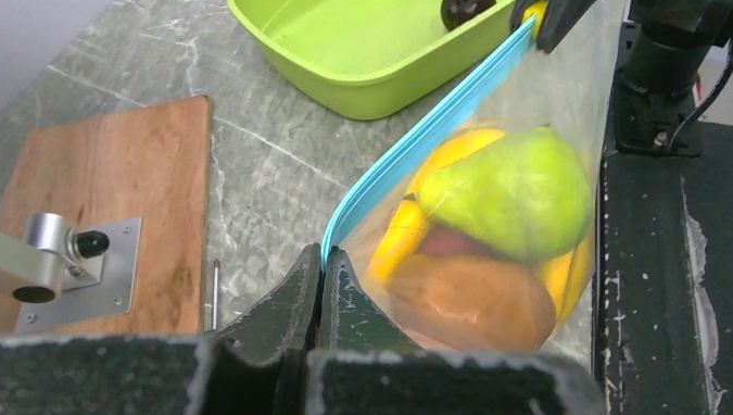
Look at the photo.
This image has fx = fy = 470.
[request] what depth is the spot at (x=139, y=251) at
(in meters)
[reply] 0.418
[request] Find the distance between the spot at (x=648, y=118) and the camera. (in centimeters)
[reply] 45.3
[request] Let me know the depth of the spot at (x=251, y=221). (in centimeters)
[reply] 44.2
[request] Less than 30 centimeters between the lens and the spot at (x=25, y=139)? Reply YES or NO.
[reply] NO
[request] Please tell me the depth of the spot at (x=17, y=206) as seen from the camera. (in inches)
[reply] 18.3
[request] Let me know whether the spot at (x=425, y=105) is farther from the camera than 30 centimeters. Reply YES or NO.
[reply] YES
